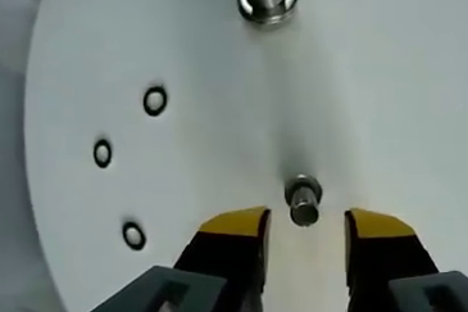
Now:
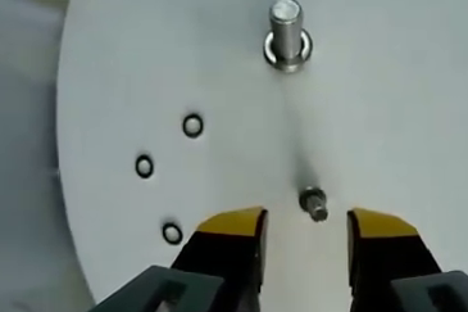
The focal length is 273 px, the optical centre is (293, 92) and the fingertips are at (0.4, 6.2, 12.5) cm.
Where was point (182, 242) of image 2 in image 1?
[148, 244]
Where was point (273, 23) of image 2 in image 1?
out of view
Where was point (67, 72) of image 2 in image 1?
[38, 56]
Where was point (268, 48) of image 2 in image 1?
out of view
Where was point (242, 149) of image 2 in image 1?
[214, 127]
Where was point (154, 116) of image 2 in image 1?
[115, 94]
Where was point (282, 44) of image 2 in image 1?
out of view
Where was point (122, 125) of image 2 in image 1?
[83, 107]
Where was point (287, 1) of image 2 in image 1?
out of view
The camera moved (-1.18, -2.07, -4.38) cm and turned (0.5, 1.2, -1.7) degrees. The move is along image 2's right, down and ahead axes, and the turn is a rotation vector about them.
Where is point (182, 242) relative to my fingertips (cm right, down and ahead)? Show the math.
Match in image 1: (148, 244)
Lens distortion: too large to triangulate
Estimated depth ≈ 16.9 cm
Right of the camera ≈ -8.3 cm
Down from the camera ≈ 11.1 cm
From the fingertips = (right, down, depth) − fingertips = (-8.3, 11.1, 16.9) − (0.4, 6.2, 12.5) = (-8.7, 4.9, 4.4) cm
Between the fingers? no
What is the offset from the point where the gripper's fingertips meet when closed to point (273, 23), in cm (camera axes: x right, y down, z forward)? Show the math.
Match in image 1: out of view, so can't triangulate
Estimated depth ≈ 15.1 cm
Right of the camera = (x − centre x) × depth ÷ focal length = (273 − 293) × 15.1 ÷ 273 = -1.1 cm
Down from the camera = (y − centre y) × depth ÷ focal length = (23 − 92) × 15.1 ÷ 273 = -3.8 cm
From the fingertips = (right, down, depth) − fingertips = (-1.1, -3.8, 15.1) − (0.4, 6.2, 12.5) = (-1.5, -10.0, 2.6) cm
Between the fingers? no
